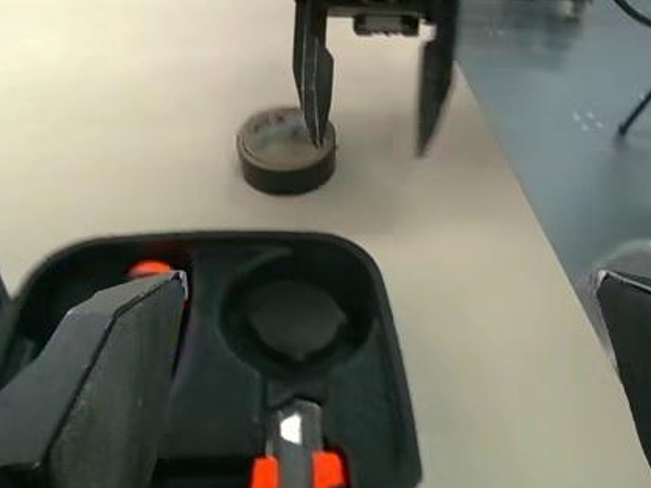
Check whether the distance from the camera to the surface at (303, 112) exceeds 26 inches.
No
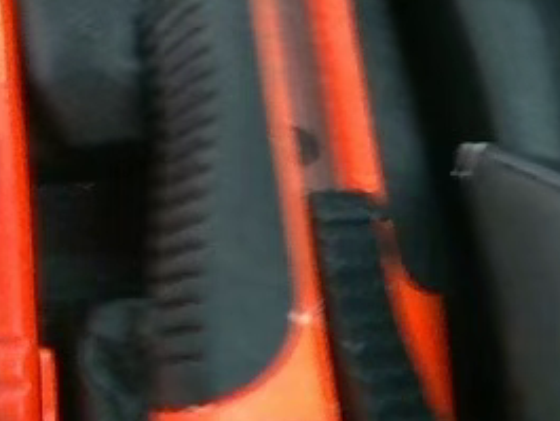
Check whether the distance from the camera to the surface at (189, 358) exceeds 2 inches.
Yes
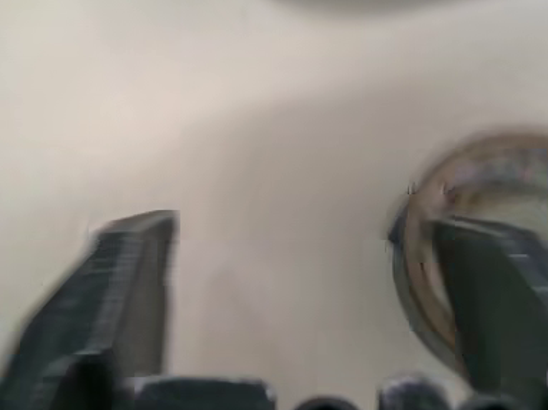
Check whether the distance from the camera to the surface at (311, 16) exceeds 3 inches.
Yes
